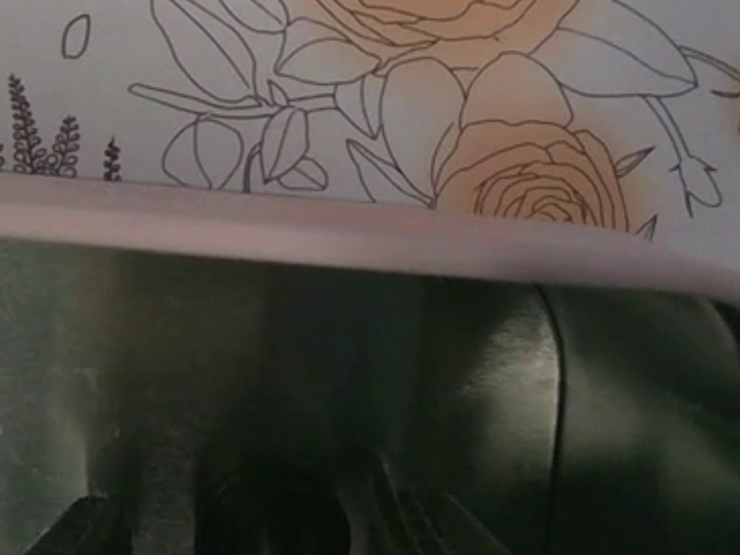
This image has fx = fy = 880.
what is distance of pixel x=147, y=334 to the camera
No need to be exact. Approximately 10 cm.
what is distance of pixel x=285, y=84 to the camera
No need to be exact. Approximately 10 cm.
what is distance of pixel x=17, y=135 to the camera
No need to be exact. Approximately 10 cm.
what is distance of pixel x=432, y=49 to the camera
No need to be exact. Approximately 11 cm.
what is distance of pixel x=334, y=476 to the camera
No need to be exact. Approximately 11 cm.
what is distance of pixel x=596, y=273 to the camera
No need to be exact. Approximately 6 cm.
